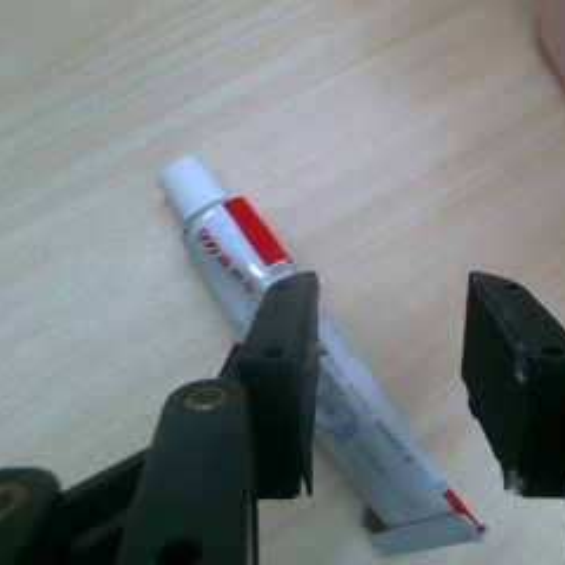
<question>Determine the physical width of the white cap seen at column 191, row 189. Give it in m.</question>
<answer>About 0.012 m.</answer>
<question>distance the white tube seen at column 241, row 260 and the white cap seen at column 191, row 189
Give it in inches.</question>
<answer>The distance is about 1.0 in.</answer>
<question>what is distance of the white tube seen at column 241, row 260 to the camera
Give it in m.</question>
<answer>Its depth is about 0.134 m.</answer>
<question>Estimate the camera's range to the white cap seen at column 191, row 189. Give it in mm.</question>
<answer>About 139 mm.</answer>
